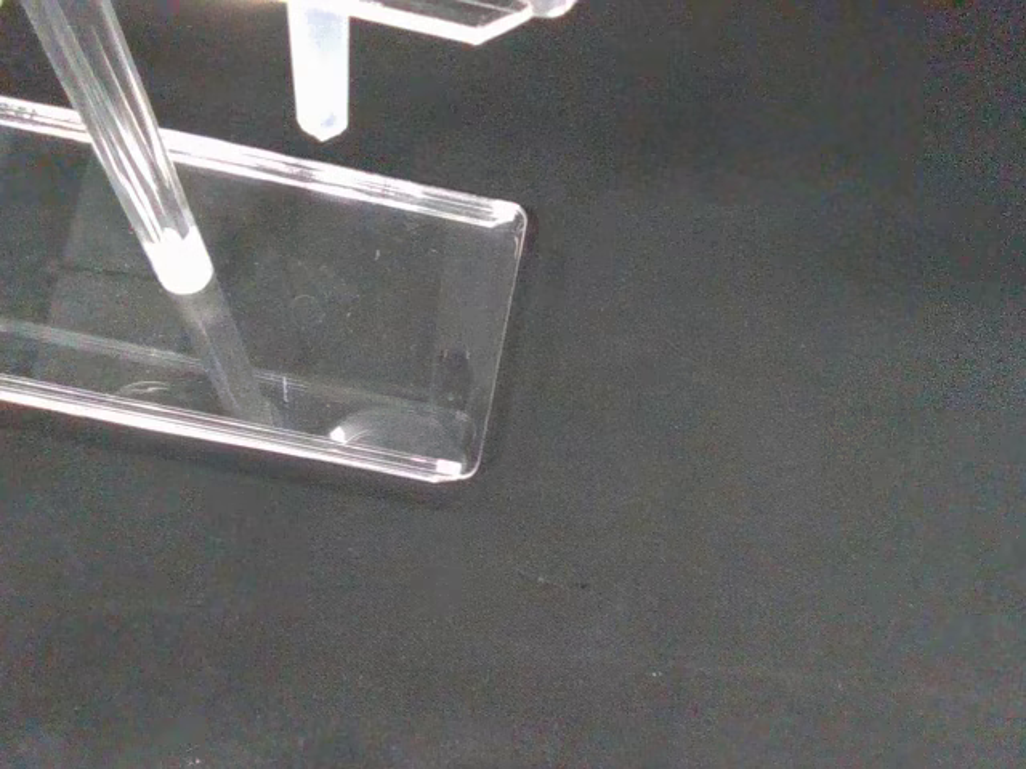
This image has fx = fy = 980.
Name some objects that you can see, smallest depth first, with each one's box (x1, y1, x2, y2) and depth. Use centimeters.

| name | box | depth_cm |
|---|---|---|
| clear glass tube | [22, 0, 274, 423] | 20.1 |
| clear plastic box | [0, 98, 526, 482] | 30.7 |

